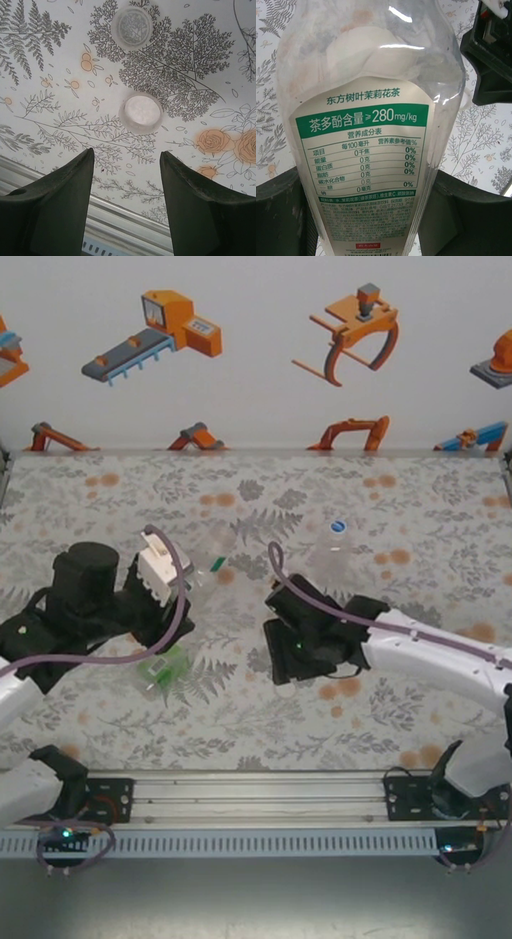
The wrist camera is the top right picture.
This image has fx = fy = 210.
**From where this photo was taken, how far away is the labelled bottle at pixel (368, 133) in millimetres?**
79 millimetres

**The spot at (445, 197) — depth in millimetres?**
84 millimetres

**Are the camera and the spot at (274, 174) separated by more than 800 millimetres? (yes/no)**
No

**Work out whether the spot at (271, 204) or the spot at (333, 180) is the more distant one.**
The spot at (333, 180)

